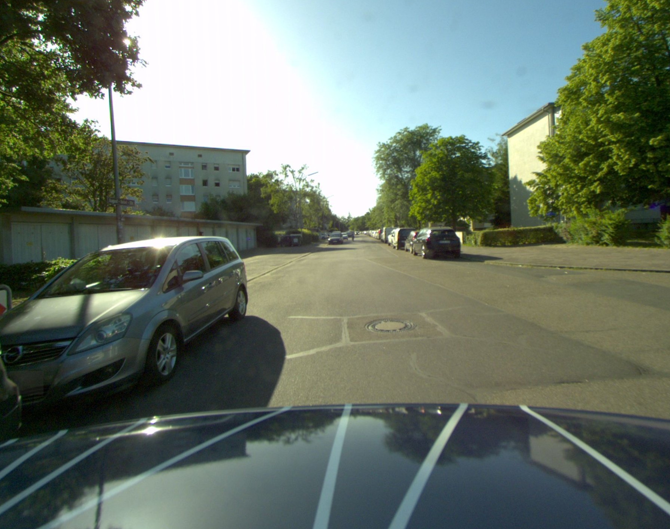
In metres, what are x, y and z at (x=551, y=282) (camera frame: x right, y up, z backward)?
(6.00, -0.47, -9.28)

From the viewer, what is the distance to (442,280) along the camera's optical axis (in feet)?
33.4

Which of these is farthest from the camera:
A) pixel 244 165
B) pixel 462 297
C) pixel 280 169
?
pixel 280 169

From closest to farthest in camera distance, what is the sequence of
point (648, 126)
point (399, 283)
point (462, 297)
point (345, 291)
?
1. point (462, 297)
2. point (345, 291)
3. point (399, 283)
4. point (648, 126)

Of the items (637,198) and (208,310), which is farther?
(637,198)

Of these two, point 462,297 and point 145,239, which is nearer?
point 462,297

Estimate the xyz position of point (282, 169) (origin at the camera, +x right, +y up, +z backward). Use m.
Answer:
(-10.22, 18.79, -66.10)

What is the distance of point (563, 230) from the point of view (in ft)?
65.5

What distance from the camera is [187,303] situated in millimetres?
4498

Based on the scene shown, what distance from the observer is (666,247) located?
14.4 m

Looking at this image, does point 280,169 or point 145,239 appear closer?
point 145,239

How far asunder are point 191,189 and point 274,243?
77.2ft

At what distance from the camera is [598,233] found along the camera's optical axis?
1724 cm

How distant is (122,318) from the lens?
3613 millimetres

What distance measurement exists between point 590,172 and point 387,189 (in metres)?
48.6

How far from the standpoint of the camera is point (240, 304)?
21.3 ft

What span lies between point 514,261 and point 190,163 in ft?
176

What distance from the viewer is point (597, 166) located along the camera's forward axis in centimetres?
1786

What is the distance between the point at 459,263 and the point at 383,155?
174 ft

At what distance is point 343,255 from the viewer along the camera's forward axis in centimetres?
2367

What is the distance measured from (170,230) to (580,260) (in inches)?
876

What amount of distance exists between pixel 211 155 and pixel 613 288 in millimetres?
58006

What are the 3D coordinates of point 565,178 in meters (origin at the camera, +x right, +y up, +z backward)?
(13.81, 5.14, -19.45)
